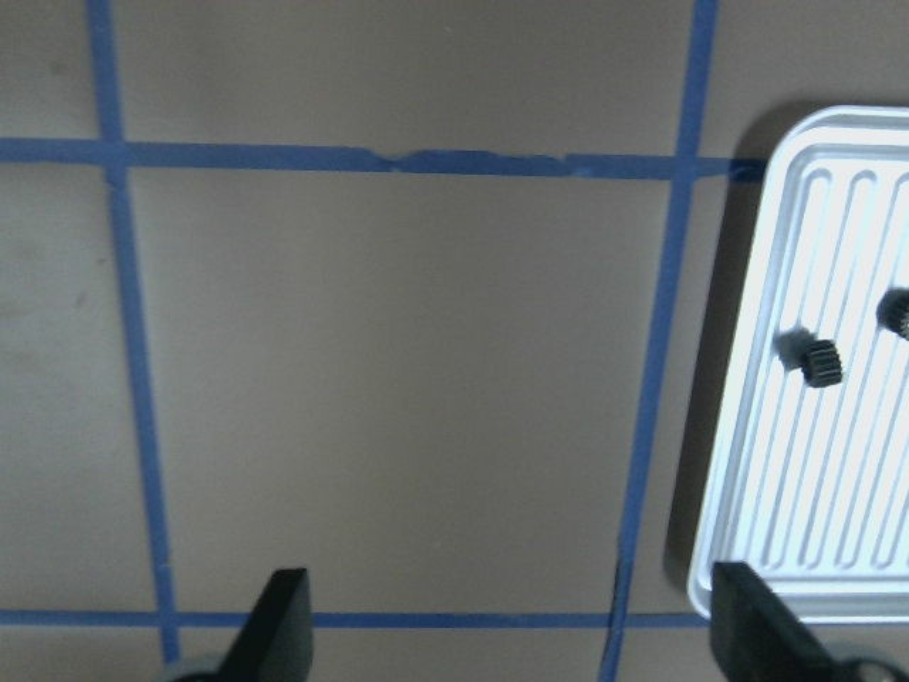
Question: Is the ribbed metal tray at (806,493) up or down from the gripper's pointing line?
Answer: down

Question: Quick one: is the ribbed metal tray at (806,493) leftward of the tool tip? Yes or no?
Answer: No

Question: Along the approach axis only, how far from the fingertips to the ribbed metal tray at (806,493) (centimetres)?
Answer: 18.0

